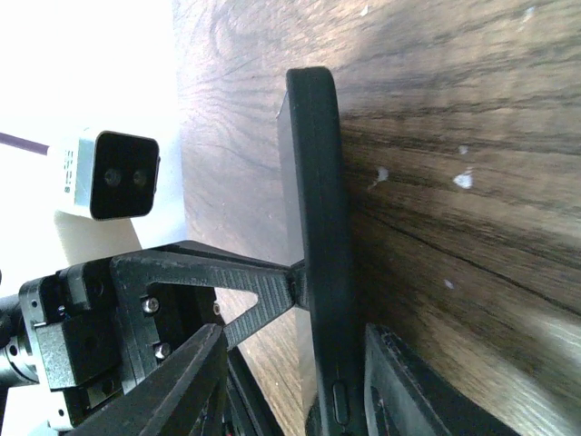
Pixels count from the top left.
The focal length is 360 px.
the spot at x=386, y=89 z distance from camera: 12 centimetres.
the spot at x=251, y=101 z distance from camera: 23 centimetres.
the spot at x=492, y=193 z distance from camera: 9 centimetres.
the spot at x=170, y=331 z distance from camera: 16 centimetres.
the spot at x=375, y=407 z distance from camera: 9 centimetres.
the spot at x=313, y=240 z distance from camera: 9 centimetres.
